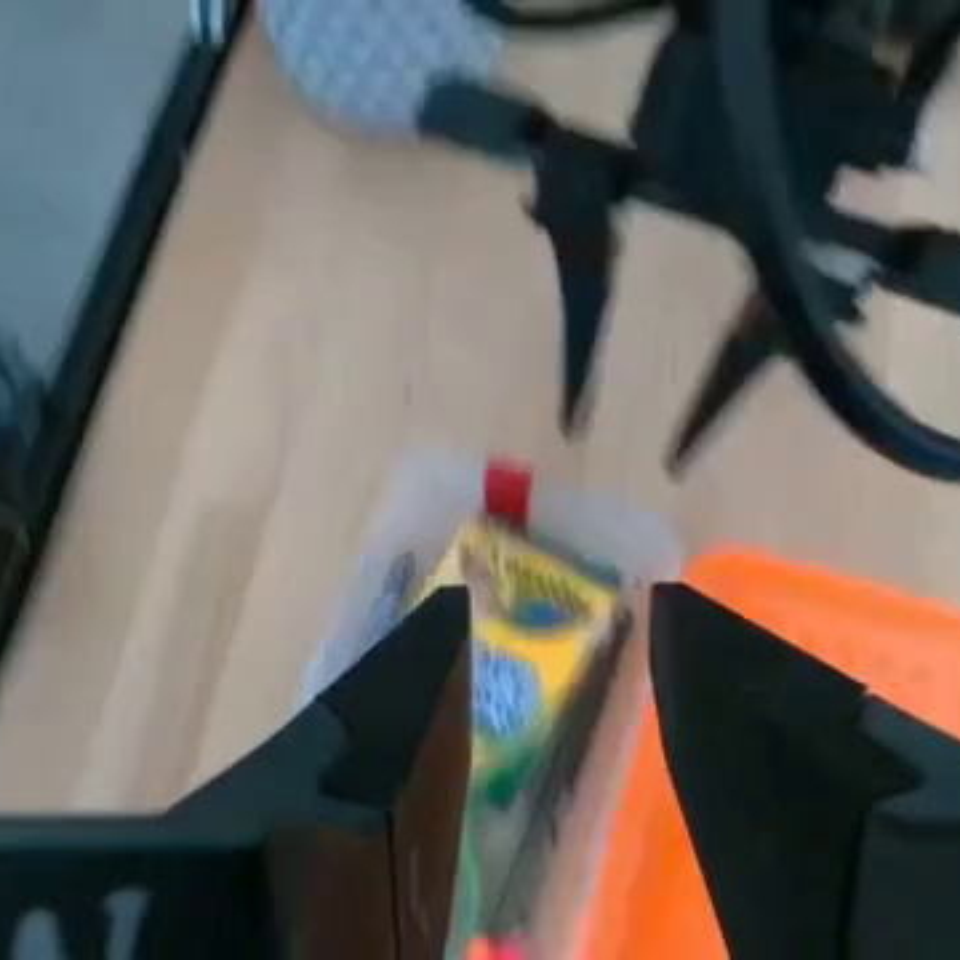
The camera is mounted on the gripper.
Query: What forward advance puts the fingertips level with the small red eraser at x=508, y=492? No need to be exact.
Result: The small red eraser at x=508, y=492: 28 cm.
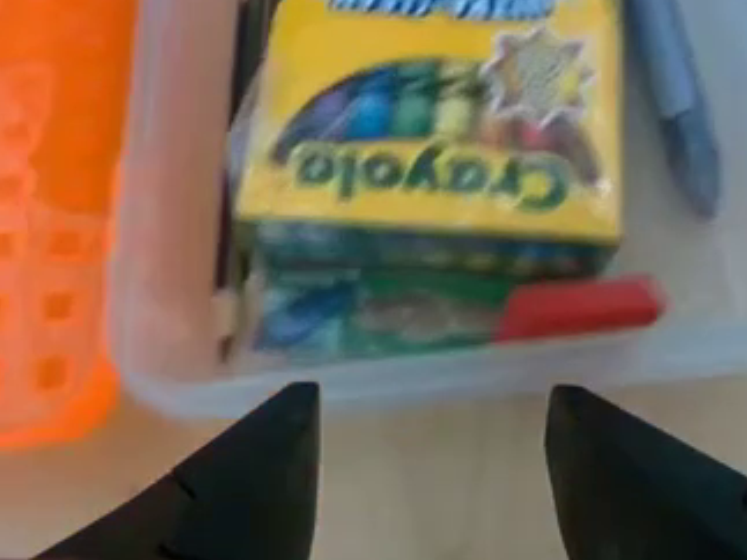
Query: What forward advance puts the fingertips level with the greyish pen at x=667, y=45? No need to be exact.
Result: The greyish pen at x=667, y=45: 8 cm.
